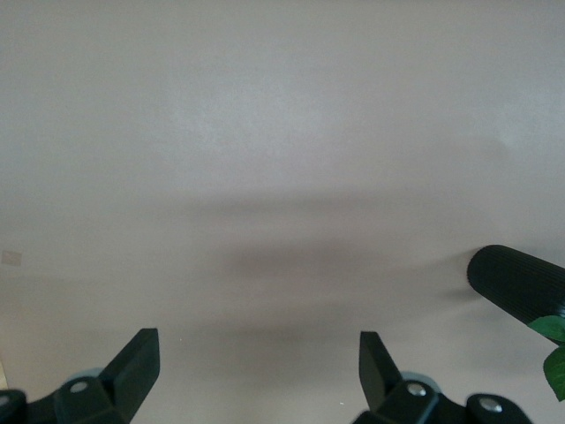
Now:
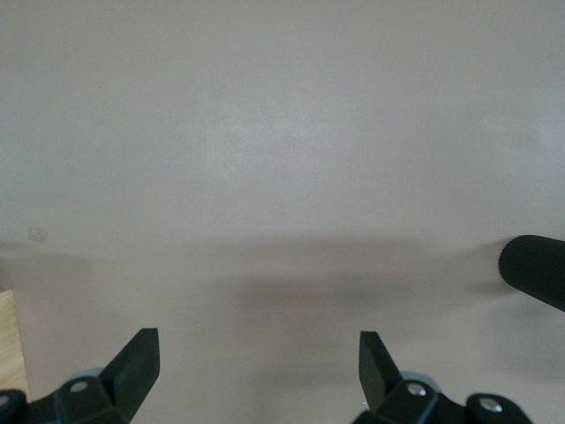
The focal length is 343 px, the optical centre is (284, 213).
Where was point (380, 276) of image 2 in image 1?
[356, 287]
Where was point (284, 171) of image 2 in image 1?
[261, 189]
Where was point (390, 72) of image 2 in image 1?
[365, 89]
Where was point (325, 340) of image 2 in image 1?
[304, 348]
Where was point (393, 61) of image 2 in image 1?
[368, 77]
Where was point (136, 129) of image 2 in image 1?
[108, 149]
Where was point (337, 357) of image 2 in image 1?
[316, 363]
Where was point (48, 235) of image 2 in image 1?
[23, 258]
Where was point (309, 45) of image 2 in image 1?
[284, 61]
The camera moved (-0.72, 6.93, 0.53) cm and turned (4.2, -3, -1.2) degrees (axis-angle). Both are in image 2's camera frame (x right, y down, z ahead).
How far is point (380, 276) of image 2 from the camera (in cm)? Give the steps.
In image 1: (356, 287)
Lens distortion: small
Without the rotation = (356, 287) rotated by (-4.2, 3, 1.2) degrees = (375, 317)
Shift in y = 317 − 276 = 41 px
Pixels from centre = 317 − 213 = 104 px
Depth = (focal length × move down − pixels from centre × move ahead) / shift = (343 × 6.93 − 104 × 0.53) / 41 = (2376.99 − 55.12) / 41 = 2321.87 / 41 = 56.6 cm
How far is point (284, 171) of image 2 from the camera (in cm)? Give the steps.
In image 1: (261, 189)
Lens distortion: small
Without the rotation = (261, 189) rotated by (-4.2, 3, 1.2) degrees = (279, 214)
Shift in y = 214 − 171 = 43 px
Pixels from centre = 214 − 213 = 1 px
Depth = (focal length × move down − pixels from centre × move ahead) / shift = (343 × 6.93 − 1 × 0.53) / 43 = (2376.99 − 0.53) / 43 = 2376.46 / 43 = 55.3 cm
